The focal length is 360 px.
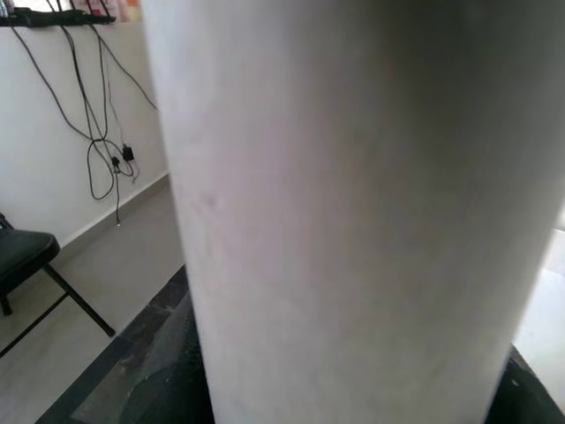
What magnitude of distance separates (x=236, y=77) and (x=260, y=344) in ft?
0.13

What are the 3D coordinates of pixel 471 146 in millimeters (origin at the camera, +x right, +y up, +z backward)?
(23, 8, -43)

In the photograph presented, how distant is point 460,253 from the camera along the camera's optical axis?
1.91 inches

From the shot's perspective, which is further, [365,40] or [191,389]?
[191,389]

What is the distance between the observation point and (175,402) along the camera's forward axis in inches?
2.37

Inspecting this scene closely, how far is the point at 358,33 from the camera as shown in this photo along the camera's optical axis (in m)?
0.04

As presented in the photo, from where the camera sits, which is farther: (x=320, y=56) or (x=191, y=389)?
(x=191, y=389)

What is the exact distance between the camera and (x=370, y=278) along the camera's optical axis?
0.163 ft

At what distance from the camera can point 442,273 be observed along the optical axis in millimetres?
49

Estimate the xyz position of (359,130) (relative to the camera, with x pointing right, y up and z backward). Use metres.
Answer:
(0.009, 0.009, -0.043)

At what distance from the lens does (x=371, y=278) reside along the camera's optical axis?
0.05m

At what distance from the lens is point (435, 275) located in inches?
1.94

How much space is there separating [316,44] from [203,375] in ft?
0.19

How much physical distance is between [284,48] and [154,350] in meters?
0.06

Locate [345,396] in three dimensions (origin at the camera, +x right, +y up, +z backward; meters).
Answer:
(0.010, -0.030, -0.058)

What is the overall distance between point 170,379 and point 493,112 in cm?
6.3

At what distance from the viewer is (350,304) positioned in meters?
0.05

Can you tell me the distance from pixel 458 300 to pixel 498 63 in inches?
1.25

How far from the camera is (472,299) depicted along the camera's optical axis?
0.172 feet
